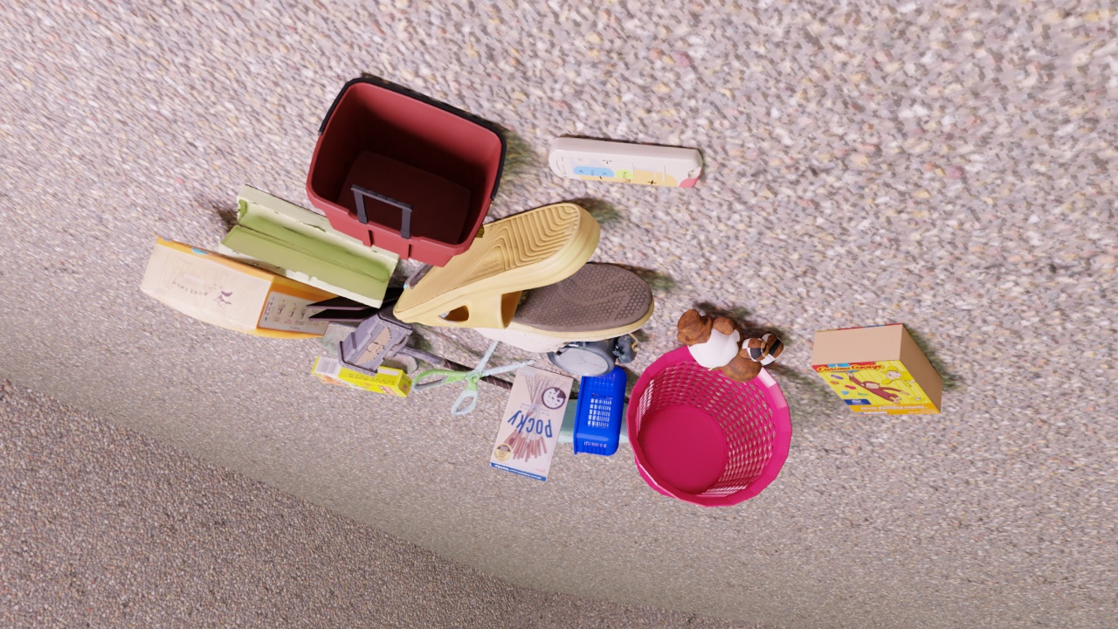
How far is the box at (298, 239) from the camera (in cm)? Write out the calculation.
Edge pixels: (236, 217), (392, 275)
Real size parallel to the image plane ≈ 19.0 cm
Apparent size = √((392 − 236)² + (275 − 217)²) = 166 px
Focal length ≈ 800 px
Distance from the camera = focal length × real size ÷ apparent size = 800 × 19.0 ÷ 166 = 91.6 cm
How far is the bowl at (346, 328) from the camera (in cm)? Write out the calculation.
Edge pixels: (319, 339), (417, 362)
Real size parallel to the image plane ≈ 14.4 cm
Apparent size = √((417 − 319)² + (362 − 339)²) = 101 px
Distance from the camera = focal length × real size ÷ apparent size = 800 × 14.4 ÷ 101 = 114.1 cm
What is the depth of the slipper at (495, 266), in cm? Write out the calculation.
Edge pixels: (427, 325), (580, 206)
Real size parallel to the image plane ≈ 19.3 cm
Apparent size = √((580 − 427)² + (325 − 206)²) = 194 px
Distance from the camera = focal length × real size ÷ apparent size = 800 × 19.3 ÷ 194 = 79.6 cm
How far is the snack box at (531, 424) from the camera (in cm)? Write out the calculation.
Edge pixels: (546, 370), (518, 474)
Real size parallel to the image plane ≈ 14.9 cm
Apparent size = √((546 − 518)² + (474 − 370)²) = 108 px
Distance from the camera = focal length × real size ÷ apparent size = 800 × 14.9 ÷ 108 = 110.4 cm
